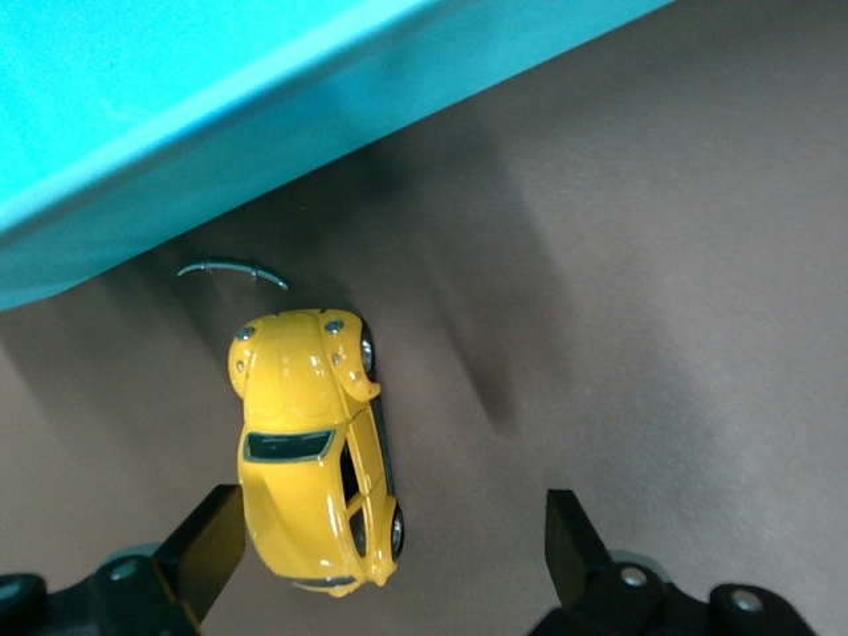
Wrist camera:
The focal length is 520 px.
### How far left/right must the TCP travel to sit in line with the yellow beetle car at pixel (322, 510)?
Left 23mm.

